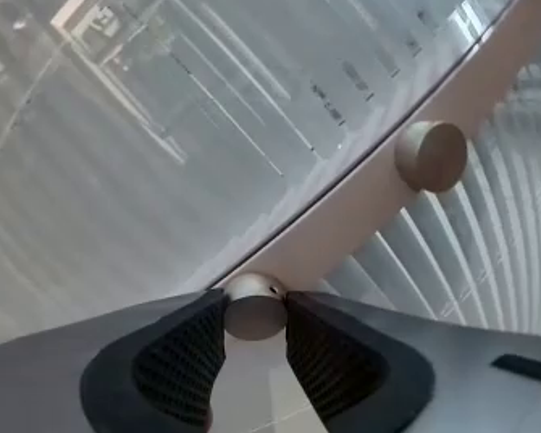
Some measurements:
Give the depth of pixel (44, 212) relative to the camera. (Unit: mm) No need to be exact. Format: JSON
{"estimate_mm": 120}
For this image, is pixel (149, 183) less than 70mm away from the camera? Format: JSON
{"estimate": false}
Depth of pixel (204, 99) from the viewer in mm? No need to be exact. Format: JSON
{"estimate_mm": 106}
So how far away from us is pixel (246, 131) in this picture in mm? No need to be exact. Format: JSON
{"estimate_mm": 113}
Please tell me the depth of pixel (25, 142) as seen from the camera. (Unit: mm) No need to be exact. Format: JSON
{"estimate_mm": 112}
the camera and pixel (210, 86) more than 230mm apart? Format: JSON
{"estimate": false}
If you measured straight from pixel (25, 142) to pixel (293, 152) with a ruler, what would you get in mm? No need to be exact. Format: JSON
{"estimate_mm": 175}
